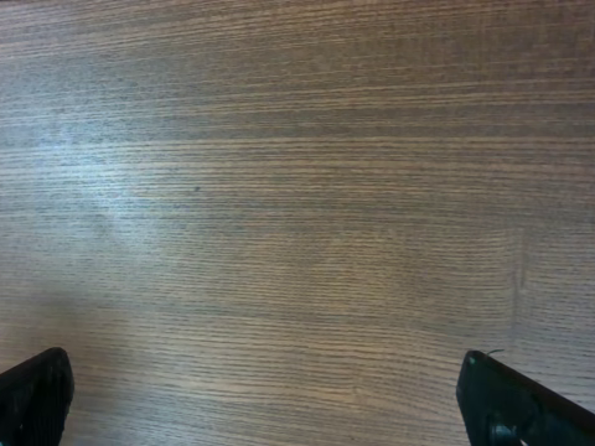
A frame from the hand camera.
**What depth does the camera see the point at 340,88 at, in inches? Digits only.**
8.3

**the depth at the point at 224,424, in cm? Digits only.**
23.3

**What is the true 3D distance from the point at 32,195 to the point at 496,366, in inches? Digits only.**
10.4

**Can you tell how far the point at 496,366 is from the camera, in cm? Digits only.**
8.5

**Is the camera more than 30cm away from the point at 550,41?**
no

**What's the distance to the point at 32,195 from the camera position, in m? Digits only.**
0.240

